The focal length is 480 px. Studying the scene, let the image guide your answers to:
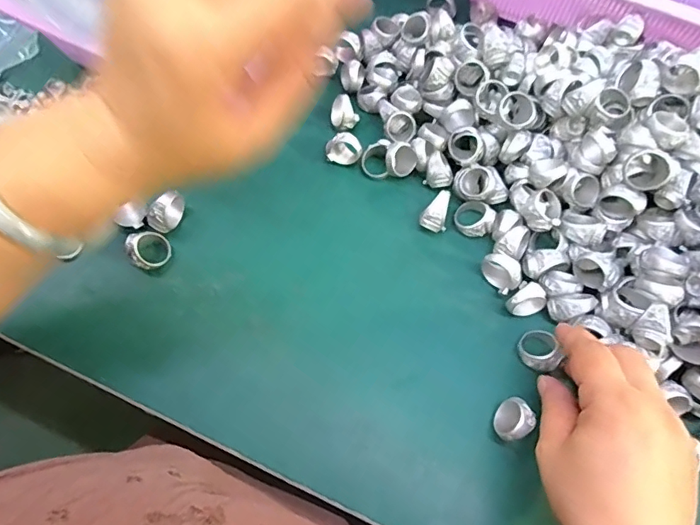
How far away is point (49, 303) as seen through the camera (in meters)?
0.32

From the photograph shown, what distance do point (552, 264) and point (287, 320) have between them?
0.18 metres

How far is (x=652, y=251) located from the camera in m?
0.30

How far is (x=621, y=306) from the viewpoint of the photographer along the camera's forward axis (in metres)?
0.29

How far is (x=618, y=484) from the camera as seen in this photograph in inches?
8.35

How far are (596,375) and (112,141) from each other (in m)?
0.25

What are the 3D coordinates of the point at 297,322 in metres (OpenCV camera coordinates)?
(-0.036, 0.041, 0.322)

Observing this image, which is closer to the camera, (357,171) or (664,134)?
(664,134)

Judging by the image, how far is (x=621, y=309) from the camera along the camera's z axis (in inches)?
11.51

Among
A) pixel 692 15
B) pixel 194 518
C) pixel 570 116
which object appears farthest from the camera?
pixel 692 15

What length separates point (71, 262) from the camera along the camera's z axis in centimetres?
32.3

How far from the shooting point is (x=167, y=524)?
17.9 centimetres

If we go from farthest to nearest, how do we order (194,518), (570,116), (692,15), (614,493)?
(692,15) → (570,116) → (614,493) → (194,518)

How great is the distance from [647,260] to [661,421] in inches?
4.44

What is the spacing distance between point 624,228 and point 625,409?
0.15 m

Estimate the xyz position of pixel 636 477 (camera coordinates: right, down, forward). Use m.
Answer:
(0.126, 0.094, 0.210)

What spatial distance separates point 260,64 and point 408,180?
203mm

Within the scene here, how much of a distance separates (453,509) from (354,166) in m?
0.24

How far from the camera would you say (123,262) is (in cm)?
32.6

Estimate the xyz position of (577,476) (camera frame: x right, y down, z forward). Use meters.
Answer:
(0.106, 0.100, 0.224)

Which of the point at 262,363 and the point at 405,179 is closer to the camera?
the point at 262,363

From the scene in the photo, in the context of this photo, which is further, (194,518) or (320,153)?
(320,153)

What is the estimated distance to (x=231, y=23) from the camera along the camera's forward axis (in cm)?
16.3
